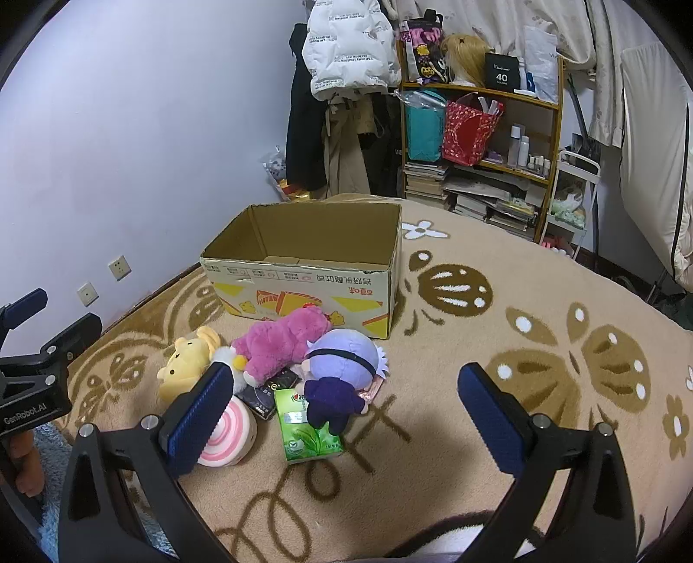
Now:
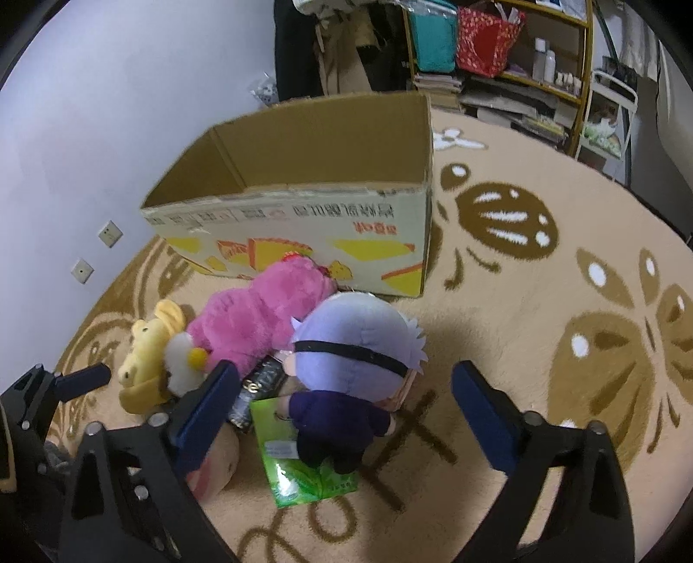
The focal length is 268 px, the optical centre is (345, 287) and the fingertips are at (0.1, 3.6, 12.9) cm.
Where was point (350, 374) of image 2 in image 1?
[342, 367]
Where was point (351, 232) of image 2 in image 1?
[346, 293]
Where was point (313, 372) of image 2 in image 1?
[321, 366]
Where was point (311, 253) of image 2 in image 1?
[321, 304]
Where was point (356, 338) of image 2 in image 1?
[347, 348]
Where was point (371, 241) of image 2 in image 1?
[358, 299]
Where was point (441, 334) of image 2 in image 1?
[399, 362]
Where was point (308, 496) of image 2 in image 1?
[309, 451]
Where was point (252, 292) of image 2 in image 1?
[283, 323]
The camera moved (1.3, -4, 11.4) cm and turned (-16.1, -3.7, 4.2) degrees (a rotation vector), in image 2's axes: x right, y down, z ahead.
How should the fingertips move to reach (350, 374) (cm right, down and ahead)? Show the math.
In image 1: (342, 367)
Lens distortion: small
Without the rotation = (342, 367) rotated by (16.1, 3.7, -4.2) degrees = (362, 289)
Parallax in y = 289 - 374 = -85 px
Pixels from centre = 289 - 287 = 2 px
Depth = (focal length * move down - pixels from centre * move ahead) / parallax = (268 * (-4) - 2 * 11.4) / (-85) = (-1072 - 22.8) / (-85) = -1094.8 / (-85) = 12.9 cm
Right of the camera: about 0.3 cm
Down from the camera: about 4.4 cm
Offset = (right, down, depth) - fingertips = (0.3, 4.4, 12.9) - (0.1, 3.6, 12.9) = (0.2, 0.8, 0.0) cm
If I closed now, would that point be between the fingertips? yes
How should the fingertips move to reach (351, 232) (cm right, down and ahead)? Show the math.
In image 1: (346, 293)
Lens distortion: small
Without the rotation = (346, 293) rotated by (16.1, 3.7, -4.2) degrees = (361, 215)
Parallax in y = 215 - 232 = -17 px
Pixels from centre = 215 - 287 = -72 px
Depth = (focal length * move down - pixels from centre * move ahead) / parallax = (268 * (-4) - (-72) * 11.4) / (-17) = (-1072 - (-820.8)) / (-17) = -251.2 / (-17) = 14.8 cm
Right of the camera = (x - centre x) * depth / focal length = (351 - 345) * 14.8 / 268 = 0.3 cm
Down from the camera = (y - centre y) * depth / focal length = (232 - 287) * 14.8 / 268 = -3.0 cm
Offset = (right, down, depth) - fingertips = (0.3, -3.0, 14.8) - (0.1, 3.6, 12.9) = (0.2, -6.6, 1.9) cm
If I closed now, would that point be between the fingertips? no
